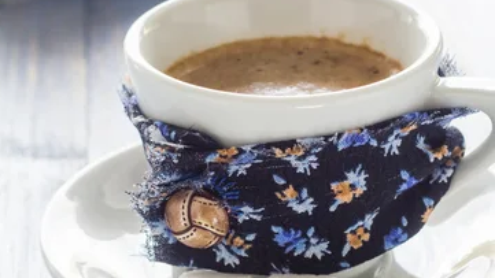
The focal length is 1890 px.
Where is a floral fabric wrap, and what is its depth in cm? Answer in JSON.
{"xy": [300, 192], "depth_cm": 55.1}
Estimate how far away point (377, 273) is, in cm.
58.4
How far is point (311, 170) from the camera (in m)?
0.548
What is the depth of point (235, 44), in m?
0.619
